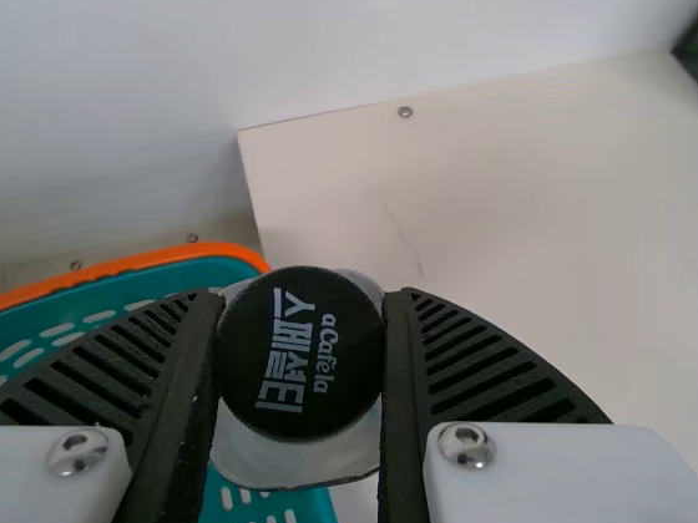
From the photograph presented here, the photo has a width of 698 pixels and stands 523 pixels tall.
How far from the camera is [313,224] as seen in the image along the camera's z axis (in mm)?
439

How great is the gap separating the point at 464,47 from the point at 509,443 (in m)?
0.469

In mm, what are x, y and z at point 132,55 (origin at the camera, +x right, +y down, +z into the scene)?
(-172, -164, 378)

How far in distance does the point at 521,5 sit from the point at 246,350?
45.5cm

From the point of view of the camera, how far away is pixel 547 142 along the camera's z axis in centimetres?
48.2

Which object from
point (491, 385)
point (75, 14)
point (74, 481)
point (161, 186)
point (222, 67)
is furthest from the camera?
point (161, 186)

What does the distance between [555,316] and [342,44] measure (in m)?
0.297

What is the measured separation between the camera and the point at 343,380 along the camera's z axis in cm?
10.6

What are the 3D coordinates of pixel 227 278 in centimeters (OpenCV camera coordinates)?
(-9.7, 1.3, 38.8)

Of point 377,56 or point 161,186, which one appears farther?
point 161,186

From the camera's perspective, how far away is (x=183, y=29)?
1.217ft

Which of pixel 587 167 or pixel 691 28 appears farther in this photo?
pixel 691 28

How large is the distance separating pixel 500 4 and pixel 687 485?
0.460 metres

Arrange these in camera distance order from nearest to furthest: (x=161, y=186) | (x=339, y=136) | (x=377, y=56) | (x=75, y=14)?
1. (x=75, y=14)
2. (x=377, y=56)
3. (x=339, y=136)
4. (x=161, y=186)

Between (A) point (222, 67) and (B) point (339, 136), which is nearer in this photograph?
(A) point (222, 67)

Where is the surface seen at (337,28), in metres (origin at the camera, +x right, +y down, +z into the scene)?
(-0.010, -0.199, 0.409)

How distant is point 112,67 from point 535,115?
1.305 feet

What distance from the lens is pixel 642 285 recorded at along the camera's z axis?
42.0cm

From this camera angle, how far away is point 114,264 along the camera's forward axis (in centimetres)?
37.8

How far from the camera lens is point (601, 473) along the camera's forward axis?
6.4cm

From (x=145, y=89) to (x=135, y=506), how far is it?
0.415 meters

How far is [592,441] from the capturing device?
0.069m

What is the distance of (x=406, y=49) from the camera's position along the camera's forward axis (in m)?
0.449
